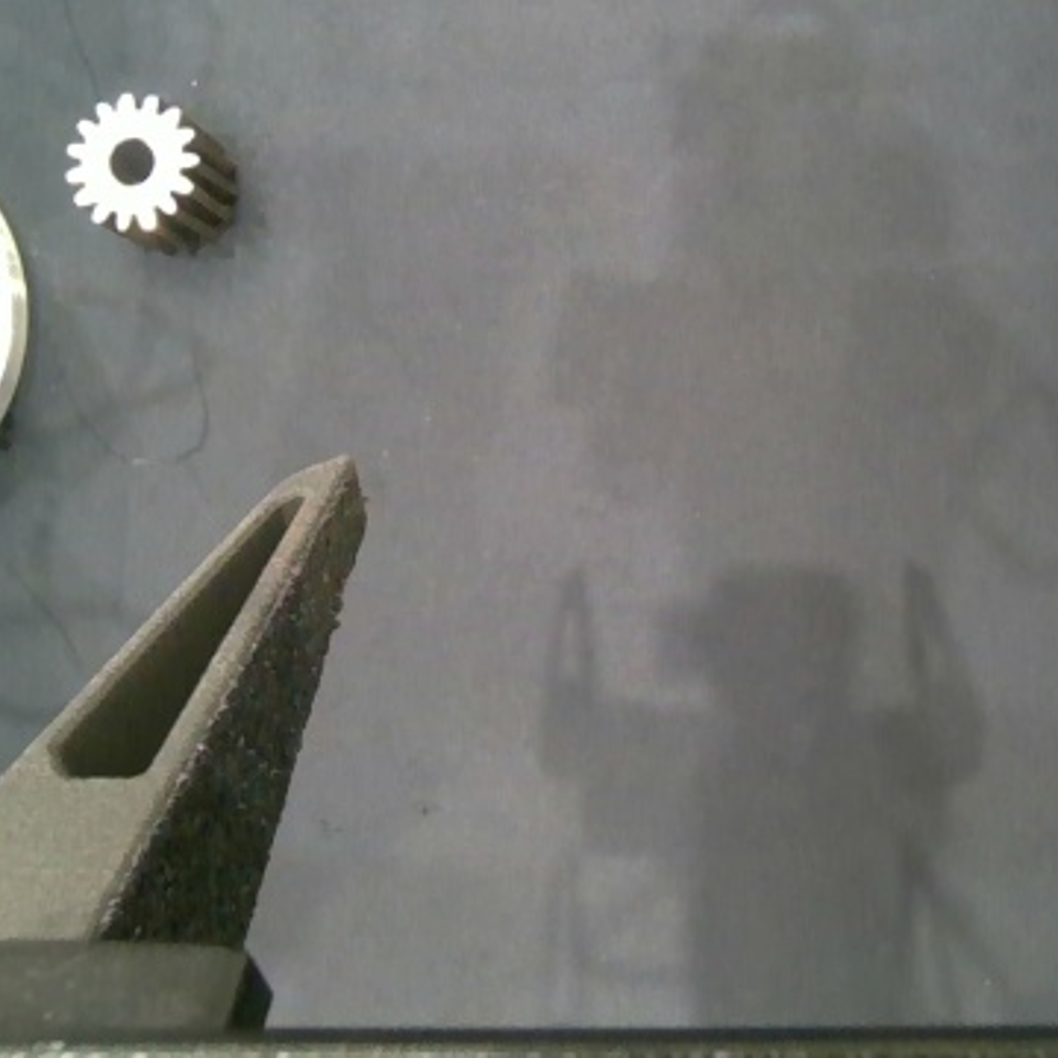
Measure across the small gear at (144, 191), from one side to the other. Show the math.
Real size: about 4.0 cm
Edge pixels: (124, 233), (183, 114)
Size in pixels = sqrt((183 - 124)^2 + (233 - 114)^2) = 133 px
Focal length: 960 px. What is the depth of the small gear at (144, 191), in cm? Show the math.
Distance = focal length * real size / size in pixels = 960 * 4.0 / 133 = 28.9 cm
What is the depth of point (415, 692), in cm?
30.2
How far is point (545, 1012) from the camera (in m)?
0.294
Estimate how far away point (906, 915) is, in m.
0.286
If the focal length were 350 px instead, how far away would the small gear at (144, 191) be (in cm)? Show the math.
Distance = focal length * real size / size in pixels = 350 * 4.0 / 133 = 10.5 cm
